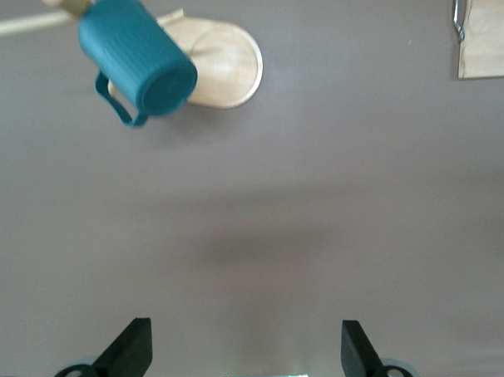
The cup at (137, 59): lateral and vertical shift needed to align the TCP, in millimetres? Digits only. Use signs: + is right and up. [-120, 191]
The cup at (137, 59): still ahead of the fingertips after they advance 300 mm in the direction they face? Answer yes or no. no
